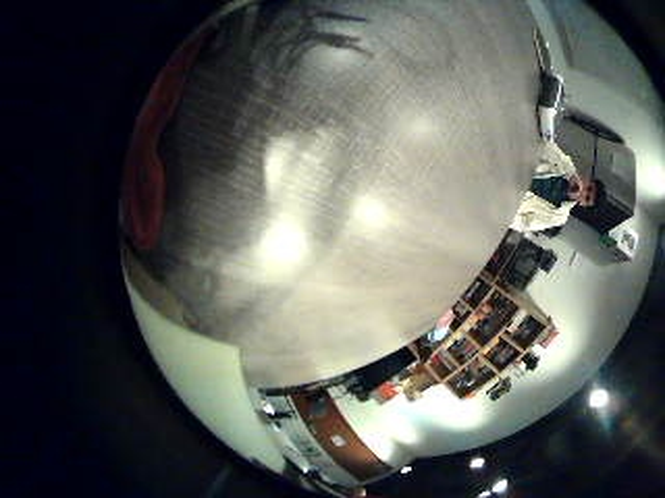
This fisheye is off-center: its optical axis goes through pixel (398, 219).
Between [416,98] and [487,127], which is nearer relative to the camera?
[416,98]

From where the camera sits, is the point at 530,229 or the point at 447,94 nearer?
the point at 447,94

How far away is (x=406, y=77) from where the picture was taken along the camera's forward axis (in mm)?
70

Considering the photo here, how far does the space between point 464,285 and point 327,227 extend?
1.336ft

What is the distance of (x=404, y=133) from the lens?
88 millimetres

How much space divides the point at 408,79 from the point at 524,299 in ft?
7.574

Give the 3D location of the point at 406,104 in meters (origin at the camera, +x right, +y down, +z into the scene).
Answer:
(0.004, -0.068, 0.079)

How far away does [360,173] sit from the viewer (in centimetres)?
8.4

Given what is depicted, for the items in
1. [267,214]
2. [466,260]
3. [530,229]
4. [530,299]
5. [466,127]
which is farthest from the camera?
[530,299]

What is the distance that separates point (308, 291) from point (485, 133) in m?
0.216

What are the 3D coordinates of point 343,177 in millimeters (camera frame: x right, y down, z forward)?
(-30, -23, 80)

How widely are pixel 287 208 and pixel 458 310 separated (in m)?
2.105

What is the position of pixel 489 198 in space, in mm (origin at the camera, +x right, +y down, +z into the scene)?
(136, -32, 213)

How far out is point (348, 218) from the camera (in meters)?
0.093

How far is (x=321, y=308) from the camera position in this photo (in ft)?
0.369

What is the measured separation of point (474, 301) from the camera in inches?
71.03

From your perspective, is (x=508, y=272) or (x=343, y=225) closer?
(x=343, y=225)

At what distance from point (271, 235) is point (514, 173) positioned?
0.354m

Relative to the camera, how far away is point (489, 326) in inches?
60.08

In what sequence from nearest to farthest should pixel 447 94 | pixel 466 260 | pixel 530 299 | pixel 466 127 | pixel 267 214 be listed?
pixel 267 214 < pixel 447 94 < pixel 466 127 < pixel 466 260 < pixel 530 299

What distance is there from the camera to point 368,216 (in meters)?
0.101

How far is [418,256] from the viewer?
0.531 ft

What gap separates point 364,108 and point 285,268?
10.2 cm
